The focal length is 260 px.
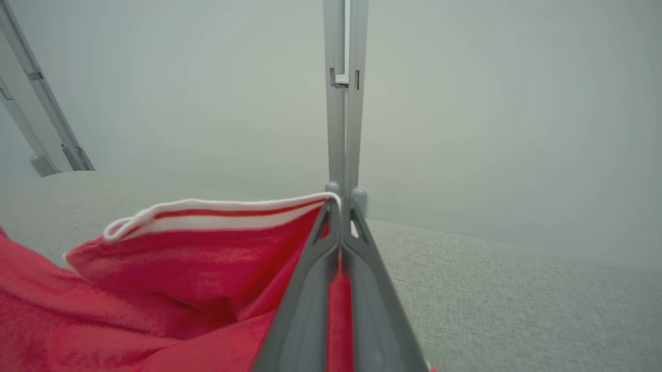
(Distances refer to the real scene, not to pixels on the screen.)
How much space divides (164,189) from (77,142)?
0.880 metres

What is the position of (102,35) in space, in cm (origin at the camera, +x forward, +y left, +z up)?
(63.5, 59.7, 39.2)

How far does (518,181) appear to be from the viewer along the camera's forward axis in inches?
19.06

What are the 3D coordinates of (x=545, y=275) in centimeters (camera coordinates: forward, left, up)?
(24.9, -21.5, -9.1)

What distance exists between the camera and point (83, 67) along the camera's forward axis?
712 mm

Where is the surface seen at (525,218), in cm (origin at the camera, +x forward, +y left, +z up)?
(51.5, -39.9, -6.9)

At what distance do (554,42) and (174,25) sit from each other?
0.729 metres

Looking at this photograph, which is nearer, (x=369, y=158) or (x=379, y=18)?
(x=379, y=18)

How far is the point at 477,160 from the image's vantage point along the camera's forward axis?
491 millimetres

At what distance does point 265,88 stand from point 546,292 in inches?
22.78

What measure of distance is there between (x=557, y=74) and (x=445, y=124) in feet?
0.577

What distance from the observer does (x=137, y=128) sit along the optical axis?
2.528ft

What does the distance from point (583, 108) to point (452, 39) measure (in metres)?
0.238

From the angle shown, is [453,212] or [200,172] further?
[200,172]

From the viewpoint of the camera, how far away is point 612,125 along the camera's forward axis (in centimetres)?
39.2

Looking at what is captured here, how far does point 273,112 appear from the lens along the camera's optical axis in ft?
1.948

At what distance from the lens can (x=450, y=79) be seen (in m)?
0.438

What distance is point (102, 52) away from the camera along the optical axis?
665 mm

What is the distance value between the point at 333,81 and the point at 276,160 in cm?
25.3

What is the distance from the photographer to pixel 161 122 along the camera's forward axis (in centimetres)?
72.5

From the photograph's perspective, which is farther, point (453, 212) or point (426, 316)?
point (453, 212)

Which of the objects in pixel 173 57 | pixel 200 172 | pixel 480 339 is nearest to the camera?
pixel 480 339

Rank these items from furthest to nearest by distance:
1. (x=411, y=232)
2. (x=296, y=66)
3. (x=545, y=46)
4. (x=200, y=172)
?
(x=200, y=172) → (x=296, y=66) → (x=545, y=46) → (x=411, y=232)
